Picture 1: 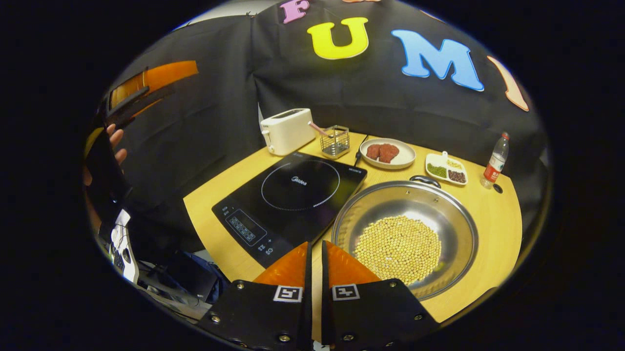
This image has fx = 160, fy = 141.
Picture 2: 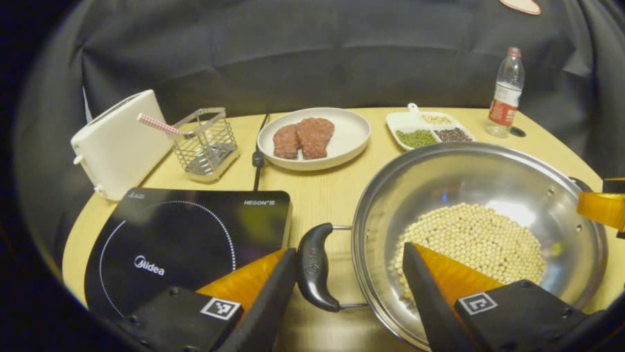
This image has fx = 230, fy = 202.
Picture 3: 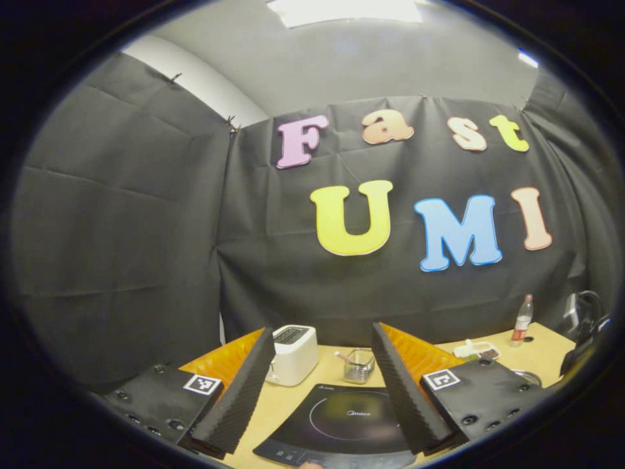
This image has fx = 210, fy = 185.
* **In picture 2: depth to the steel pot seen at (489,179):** 0.22m
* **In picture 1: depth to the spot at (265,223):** 0.30m
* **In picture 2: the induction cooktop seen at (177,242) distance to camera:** 0.20m
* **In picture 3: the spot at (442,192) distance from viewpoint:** 0.76m
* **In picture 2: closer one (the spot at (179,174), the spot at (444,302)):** The spot at (444,302)
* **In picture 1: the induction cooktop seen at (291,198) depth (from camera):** 0.36m
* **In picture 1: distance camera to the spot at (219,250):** 0.29m
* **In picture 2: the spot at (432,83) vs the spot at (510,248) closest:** The spot at (510,248)
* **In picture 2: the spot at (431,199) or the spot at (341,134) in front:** The spot at (431,199)
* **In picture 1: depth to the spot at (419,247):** 0.24m
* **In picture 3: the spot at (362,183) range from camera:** 0.88m
